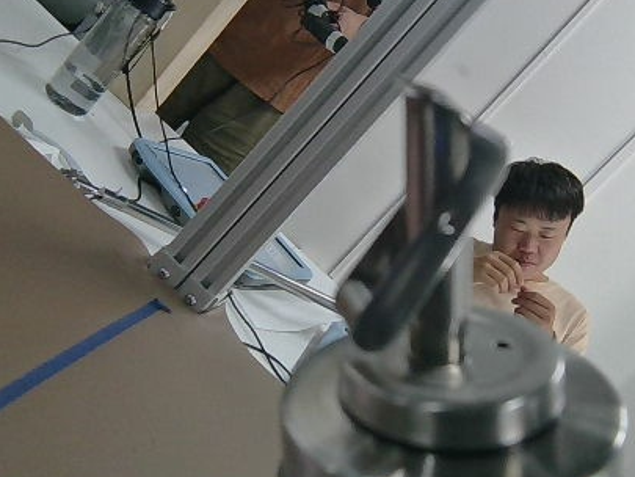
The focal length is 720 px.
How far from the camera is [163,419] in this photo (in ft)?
1.667

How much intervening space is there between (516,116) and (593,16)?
40.9 cm

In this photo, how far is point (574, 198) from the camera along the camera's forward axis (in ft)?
4.494

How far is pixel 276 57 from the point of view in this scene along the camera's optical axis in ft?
5.404

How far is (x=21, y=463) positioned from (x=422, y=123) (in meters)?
0.338

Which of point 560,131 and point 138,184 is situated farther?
point 560,131

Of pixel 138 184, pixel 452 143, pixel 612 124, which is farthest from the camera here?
pixel 612 124

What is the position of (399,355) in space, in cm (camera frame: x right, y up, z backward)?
(1.8, -2.6, -15.9)

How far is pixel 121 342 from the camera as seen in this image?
1.781ft

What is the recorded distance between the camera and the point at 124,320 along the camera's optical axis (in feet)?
1.862

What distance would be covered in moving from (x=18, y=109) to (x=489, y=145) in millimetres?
944

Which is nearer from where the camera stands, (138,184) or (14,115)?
(14,115)

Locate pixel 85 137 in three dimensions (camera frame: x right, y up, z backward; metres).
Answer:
(-0.330, 0.145, -1.063)

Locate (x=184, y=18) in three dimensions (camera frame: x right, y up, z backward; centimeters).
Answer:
(-22.7, 37.8, -125.3)

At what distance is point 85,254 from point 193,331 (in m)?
0.107

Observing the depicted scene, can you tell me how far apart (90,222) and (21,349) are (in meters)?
0.199

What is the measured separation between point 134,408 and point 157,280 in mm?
166

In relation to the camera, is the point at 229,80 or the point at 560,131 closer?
the point at 229,80

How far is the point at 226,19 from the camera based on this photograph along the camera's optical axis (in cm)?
129.9

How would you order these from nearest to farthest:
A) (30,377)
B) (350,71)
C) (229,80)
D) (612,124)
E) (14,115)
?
1. (30,377)
2. (350,71)
3. (14,115)
4. (229,80)
5. (612,124)

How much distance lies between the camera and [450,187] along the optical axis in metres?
0.148

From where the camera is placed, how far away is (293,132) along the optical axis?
1.960ft

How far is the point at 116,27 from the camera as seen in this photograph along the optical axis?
1052mm
